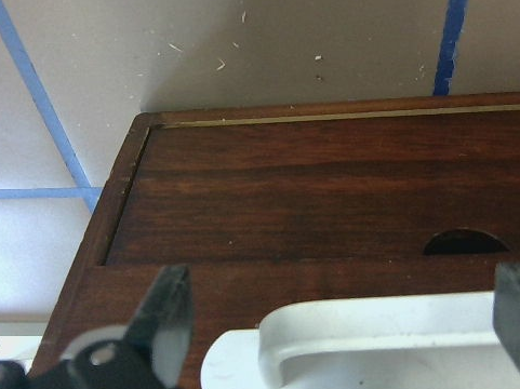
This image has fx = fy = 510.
The white bar handle at (404, 345) is positioned to the gripper's right.
The depth of the white bar handle at (404, 345) is 6.6 inches.
To point right at the white bar handle at (404, 345), the image-frame shift for the gripper is down.
